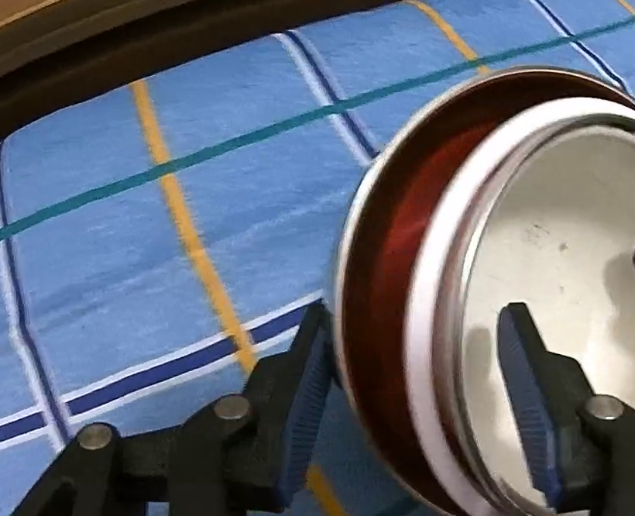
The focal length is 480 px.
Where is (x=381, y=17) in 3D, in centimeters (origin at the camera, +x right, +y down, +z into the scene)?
(3.1, -12.9, 23.0)

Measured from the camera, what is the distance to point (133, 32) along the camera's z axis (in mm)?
211

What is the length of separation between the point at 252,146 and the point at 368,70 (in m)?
0.069

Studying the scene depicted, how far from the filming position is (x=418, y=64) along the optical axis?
217mm

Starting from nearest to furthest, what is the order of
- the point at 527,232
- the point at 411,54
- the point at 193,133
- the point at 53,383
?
the point at 527,232
the point at 53,383
the point at 193,133
the point at 411,54

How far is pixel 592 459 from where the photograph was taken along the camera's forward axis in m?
0.062

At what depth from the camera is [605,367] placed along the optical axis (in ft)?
0.443

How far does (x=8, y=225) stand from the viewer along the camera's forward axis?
0.583 feet

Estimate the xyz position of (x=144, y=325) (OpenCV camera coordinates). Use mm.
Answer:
(-65, 26, 169)

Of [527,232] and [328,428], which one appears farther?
[328,428]

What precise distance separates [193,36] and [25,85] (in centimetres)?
9.5

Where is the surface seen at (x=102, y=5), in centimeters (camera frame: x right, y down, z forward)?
(-10.8, -11.1, 18.4)

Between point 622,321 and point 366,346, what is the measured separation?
0.307ft

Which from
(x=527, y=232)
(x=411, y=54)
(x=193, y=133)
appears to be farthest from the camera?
(x=411, y=54)

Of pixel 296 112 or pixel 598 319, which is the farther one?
pixel 296 112

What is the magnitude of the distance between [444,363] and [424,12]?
0.216m

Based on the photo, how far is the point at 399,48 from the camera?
22.1 centimetres

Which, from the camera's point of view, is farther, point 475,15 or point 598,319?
point 475,15

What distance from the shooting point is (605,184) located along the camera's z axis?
0.120m

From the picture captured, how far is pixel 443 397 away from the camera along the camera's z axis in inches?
3.49

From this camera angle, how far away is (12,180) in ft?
0.608

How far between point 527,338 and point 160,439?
0.250 feet

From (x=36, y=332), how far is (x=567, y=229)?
0.642 ft
